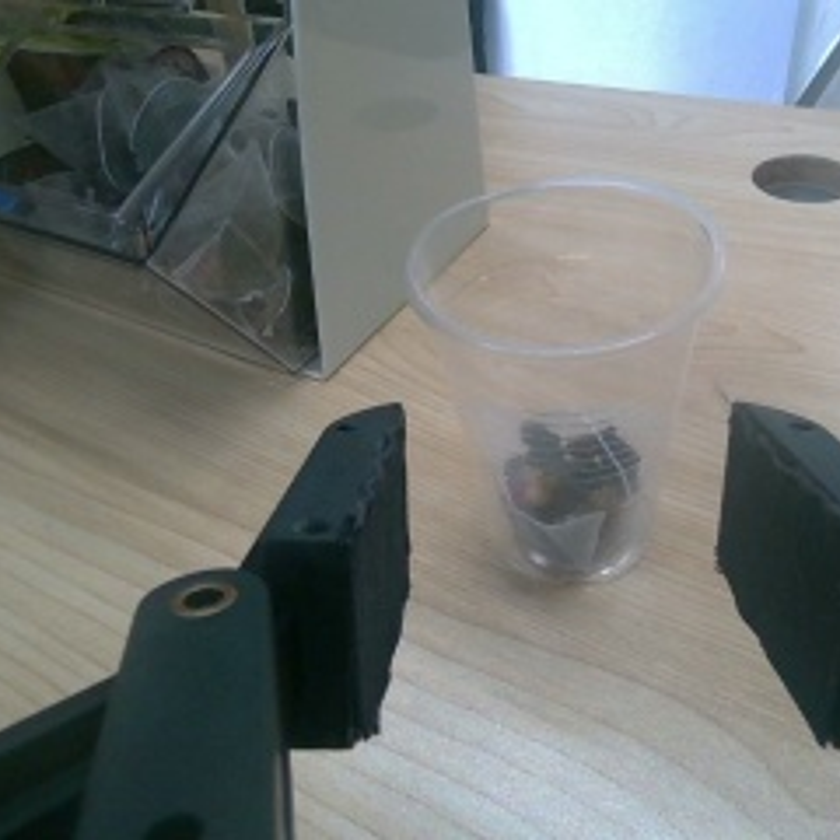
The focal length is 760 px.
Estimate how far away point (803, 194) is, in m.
0.36
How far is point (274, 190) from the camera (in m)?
0.25
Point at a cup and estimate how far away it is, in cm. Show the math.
Location: (561, 271)
Edge pixels: (499, 499), (590, 179)
Size in pixels = √((590 − 499)² + (499 − 179)²) = 333 px
Actual size ≈ 8.3 cm
Depth = focal length × actual size ÷ size in pixels = 760 × 8.3 ÷ 333 = 18.9 cm
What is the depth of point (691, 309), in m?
0.15
